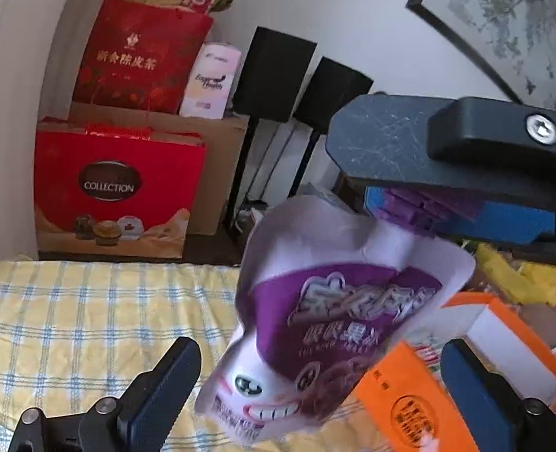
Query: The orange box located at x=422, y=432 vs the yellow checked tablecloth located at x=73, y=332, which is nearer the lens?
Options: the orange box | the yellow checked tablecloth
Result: the orange box
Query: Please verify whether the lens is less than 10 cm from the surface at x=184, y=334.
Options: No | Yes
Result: No
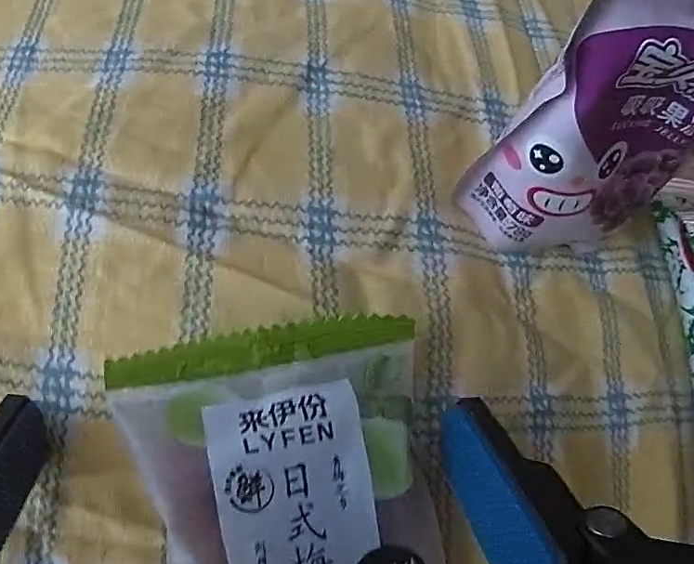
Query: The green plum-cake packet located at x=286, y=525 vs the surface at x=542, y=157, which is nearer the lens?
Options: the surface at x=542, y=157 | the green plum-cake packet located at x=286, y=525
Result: the green plum-cake packet located at x=286, y=525
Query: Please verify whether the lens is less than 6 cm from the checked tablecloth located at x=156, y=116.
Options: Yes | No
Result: No
